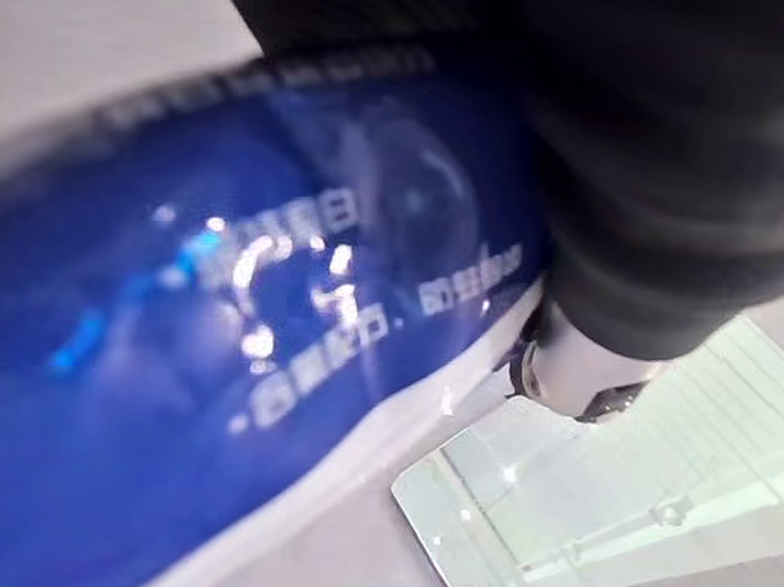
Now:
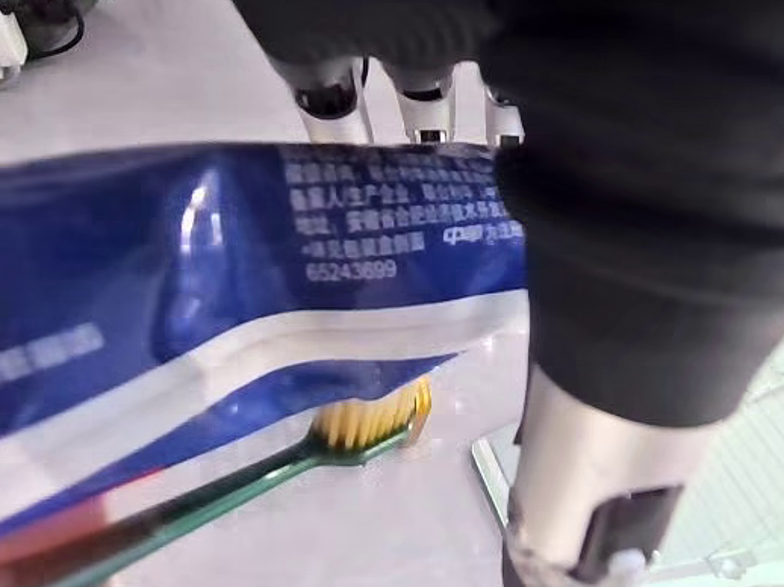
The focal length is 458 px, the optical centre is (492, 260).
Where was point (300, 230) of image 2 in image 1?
moved
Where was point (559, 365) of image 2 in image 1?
on the gripper
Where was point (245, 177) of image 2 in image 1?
on the gripper
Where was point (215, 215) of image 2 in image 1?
moved
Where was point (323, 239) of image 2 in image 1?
moved
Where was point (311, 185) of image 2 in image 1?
moved
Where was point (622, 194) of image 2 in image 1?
on the gripper
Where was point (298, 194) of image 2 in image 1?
moved
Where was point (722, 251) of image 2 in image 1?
on the gripper
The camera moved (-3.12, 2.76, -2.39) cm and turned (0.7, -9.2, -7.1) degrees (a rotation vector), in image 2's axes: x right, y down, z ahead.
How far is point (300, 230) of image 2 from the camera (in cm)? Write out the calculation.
Match in image 1: it moved, so can't triangulate
Depth by eye: about 7.5 cm
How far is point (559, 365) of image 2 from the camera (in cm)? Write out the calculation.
Match in image 1: it moves with the camera, so can't triangulate
Depth by eye: about 8.9 cm
